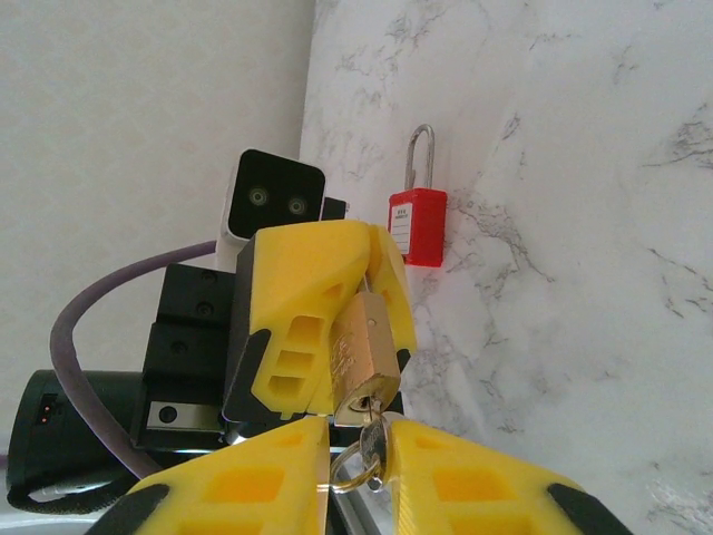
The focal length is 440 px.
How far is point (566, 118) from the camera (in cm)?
17.8
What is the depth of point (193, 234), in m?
0.67
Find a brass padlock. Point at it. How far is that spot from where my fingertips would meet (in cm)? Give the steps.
Where the fingertips would meet: pixel (359, 440), depth ≈ 9.3 cm
Brass padlock: pixel (364, 367), depth ≈ 9.5 cm
Forward = object depth - fingertip depth = 9.5 - 9.3 = 0.2 cm
Right of the fingertips ≈ 0.1 cm
Down from the fingertips ≈ -1.5 cm
Distance = √(forward² + right² + down²) = √(0.2² + 0.1² + (-1.5)²) = 1.5 cm
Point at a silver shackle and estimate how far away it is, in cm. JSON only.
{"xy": [421, 128], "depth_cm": 28.0}
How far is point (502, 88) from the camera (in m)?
0.22
